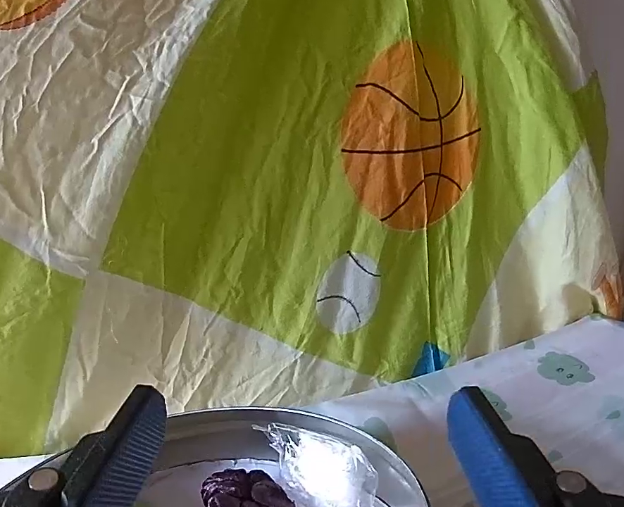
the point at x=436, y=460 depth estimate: 0.266 m
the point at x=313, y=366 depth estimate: 0.381 m
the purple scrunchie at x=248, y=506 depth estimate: 0.214 m
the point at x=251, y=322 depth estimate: 0.375 m
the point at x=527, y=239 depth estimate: 0.384 m
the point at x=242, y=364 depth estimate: 0.378 m
